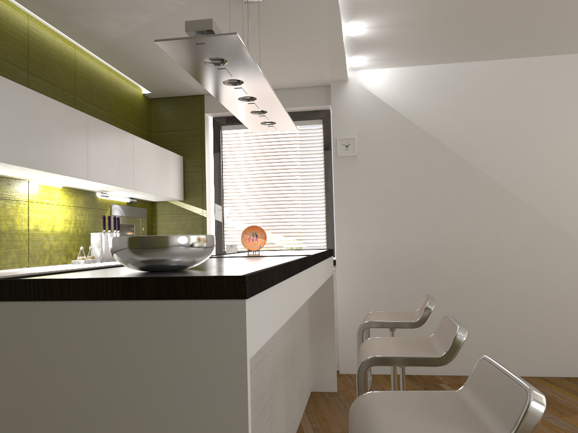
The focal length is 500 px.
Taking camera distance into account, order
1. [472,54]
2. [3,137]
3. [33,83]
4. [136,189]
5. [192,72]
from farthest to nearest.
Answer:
[472,54]
[136,189]
[33,83]
[3,137]
[192,72]

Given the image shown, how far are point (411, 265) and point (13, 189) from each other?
3152mm

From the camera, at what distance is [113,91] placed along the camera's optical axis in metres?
4.27

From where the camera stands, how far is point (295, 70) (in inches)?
169

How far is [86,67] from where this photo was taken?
3.85 metres

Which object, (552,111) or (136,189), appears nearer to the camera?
(136,189)

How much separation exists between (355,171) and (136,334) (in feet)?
11.7

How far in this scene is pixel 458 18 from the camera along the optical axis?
3.55 meters

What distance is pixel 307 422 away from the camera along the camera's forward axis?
3.33 metres

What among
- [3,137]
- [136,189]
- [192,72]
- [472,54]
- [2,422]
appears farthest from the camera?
[472,54]

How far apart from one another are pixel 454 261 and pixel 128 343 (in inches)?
145

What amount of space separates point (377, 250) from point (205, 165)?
6.04 feet

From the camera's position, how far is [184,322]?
1.16 m

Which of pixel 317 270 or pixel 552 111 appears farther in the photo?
pixel 552 111

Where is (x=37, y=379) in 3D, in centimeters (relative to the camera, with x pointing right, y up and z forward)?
(-61, -39, 121)

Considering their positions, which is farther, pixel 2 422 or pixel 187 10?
pixel 187 10

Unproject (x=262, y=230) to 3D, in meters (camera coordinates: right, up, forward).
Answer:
(-0.19, -0.10, 3.47)

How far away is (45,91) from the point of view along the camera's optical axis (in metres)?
3.35

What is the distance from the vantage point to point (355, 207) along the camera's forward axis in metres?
4.54

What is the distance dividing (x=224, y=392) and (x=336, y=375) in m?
3.01

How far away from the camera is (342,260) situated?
4.54 metres

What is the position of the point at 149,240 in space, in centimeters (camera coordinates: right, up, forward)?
(-38, -7, 136)

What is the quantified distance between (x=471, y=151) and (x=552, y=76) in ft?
3.06
